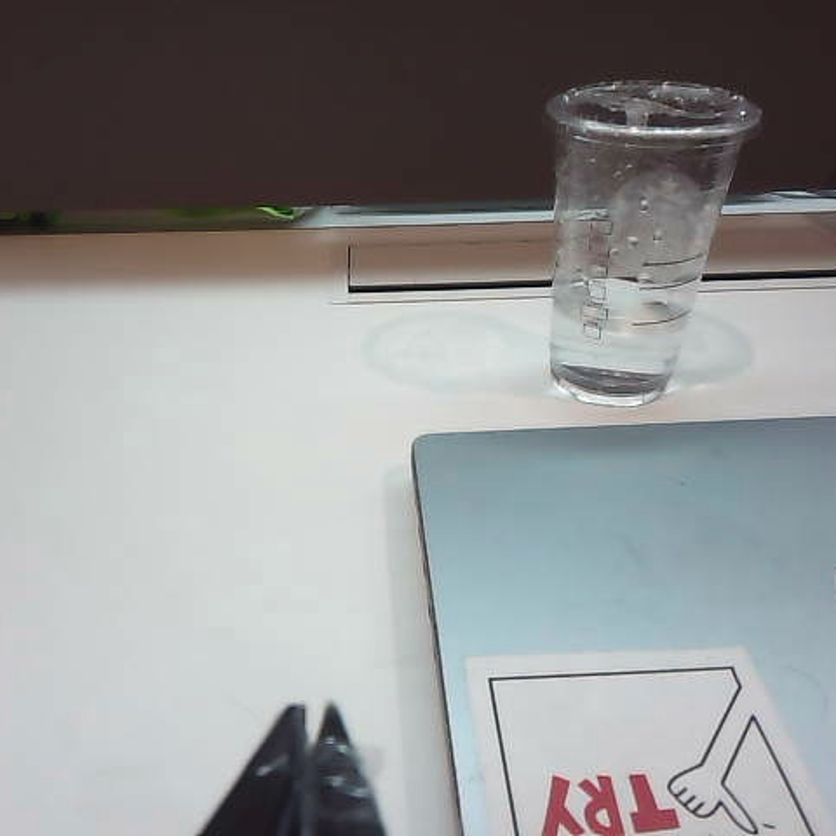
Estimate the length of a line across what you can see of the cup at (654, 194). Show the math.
Actual size ≈ 15.7 cm
Edges: (653, 82), (657, 396)
Apparent size = √((657 - 653)² + (396 - 82)²) = 314 px
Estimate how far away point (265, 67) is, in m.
0.586
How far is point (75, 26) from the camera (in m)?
0.567
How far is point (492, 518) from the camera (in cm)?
31.9
